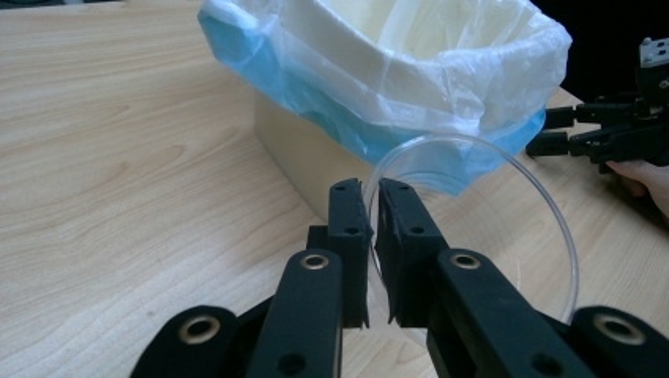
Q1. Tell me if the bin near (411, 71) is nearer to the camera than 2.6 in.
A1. No.

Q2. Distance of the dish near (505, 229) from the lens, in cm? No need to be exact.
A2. 30 cm.

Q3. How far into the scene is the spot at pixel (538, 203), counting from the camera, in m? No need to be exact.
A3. 0.33 m.

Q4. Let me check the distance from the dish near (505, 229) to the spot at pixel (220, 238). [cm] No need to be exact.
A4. 24 cm.

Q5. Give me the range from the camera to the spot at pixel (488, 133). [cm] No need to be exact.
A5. 22 cm.

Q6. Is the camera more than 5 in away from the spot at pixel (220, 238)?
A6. Yes.

